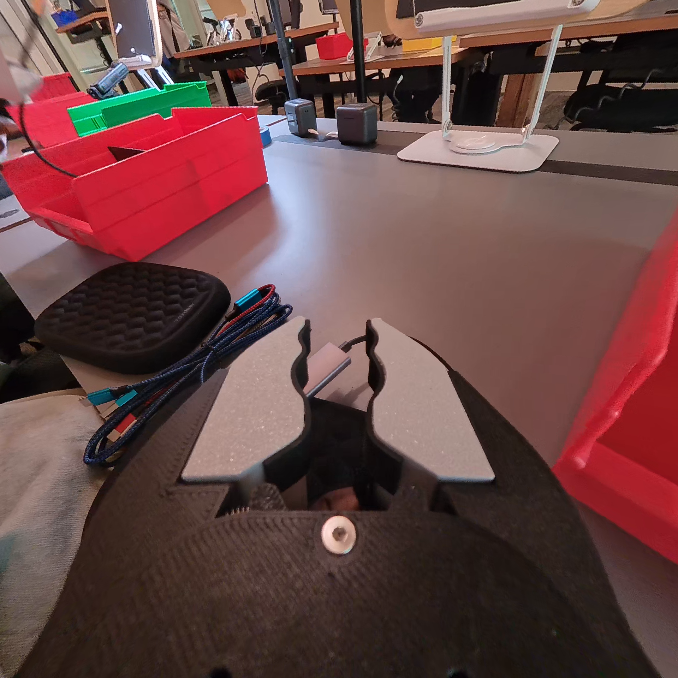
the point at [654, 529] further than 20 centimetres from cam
Nope.

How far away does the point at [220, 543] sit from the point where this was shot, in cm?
Roughly 4.9 centimetres.

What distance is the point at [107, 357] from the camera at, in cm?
Roughly 23.4 centimetres.

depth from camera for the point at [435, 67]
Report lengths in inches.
Roughly 58.6 inches.

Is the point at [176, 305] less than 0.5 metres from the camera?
Yep.

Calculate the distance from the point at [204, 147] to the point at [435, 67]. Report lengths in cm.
Roughly 174.9 centimetres.

